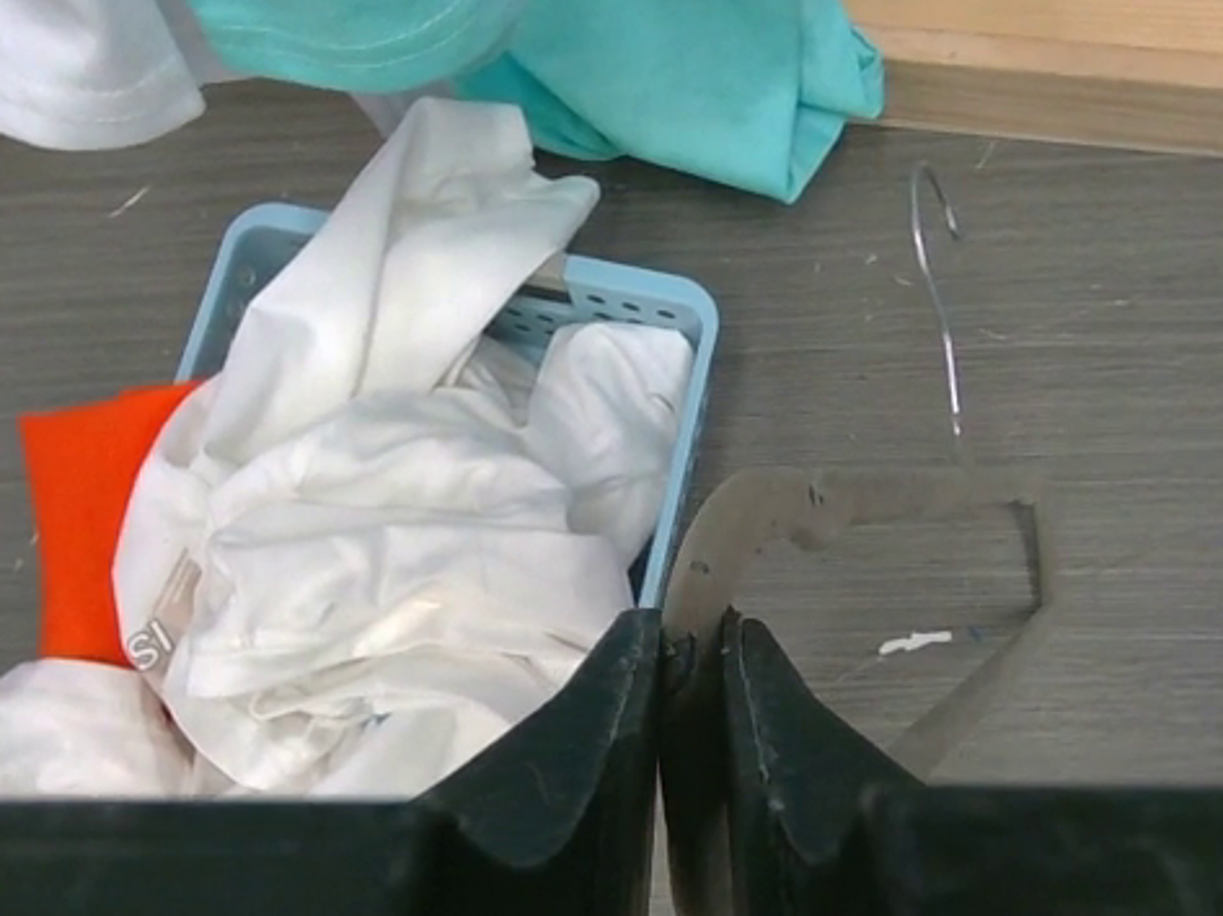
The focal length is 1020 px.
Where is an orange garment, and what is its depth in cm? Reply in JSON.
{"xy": [84, 451], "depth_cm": 37.1}
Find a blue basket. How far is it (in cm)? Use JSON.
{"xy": [267, 234], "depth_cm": 41.8}
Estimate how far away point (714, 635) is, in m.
0.145
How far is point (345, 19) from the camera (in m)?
0.233
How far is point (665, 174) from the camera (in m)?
0.493
